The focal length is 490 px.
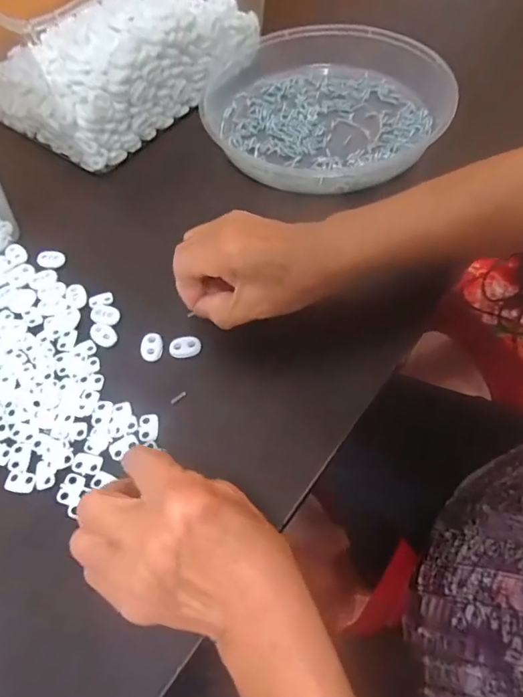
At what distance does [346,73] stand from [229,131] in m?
0.15

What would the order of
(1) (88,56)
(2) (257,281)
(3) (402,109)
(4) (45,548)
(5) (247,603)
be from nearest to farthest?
1. (5) (247,603)
2. (2) (257,281)
3. (4) (45,548)
4. (1) (88,56)
5. (3) (402,109)

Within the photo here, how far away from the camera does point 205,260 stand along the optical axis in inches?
12.14

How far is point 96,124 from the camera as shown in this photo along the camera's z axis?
421mm

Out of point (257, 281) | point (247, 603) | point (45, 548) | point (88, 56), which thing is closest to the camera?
point (247, 603)

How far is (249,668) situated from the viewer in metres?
0.23

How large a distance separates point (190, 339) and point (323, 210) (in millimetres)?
182

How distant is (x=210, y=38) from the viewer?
47.1 centimetres

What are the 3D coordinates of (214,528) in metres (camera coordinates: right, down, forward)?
(-0.022, 0.083, 0.224)

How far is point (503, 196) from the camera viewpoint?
30.1 centimetres

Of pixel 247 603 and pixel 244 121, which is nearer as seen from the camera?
pixel 247 603

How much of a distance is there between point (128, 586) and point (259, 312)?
17.3 cm

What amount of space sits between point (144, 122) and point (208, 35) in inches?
3.98

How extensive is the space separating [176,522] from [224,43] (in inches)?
19.40

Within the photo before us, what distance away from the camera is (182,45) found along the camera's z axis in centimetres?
44.8

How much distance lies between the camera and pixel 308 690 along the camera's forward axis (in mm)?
216

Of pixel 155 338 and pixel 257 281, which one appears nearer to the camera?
pixel 257 281

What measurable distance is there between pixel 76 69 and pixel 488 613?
52.4 cm

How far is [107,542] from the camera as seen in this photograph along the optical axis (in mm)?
233

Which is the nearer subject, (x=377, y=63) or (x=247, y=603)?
(x=247, y=603)

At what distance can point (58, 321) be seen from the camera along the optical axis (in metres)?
0.37

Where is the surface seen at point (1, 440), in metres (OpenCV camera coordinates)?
(-0.174, 0.061, 0.324)

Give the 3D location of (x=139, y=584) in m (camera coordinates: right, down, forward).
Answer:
(-0.055, 0.107, 0.220)
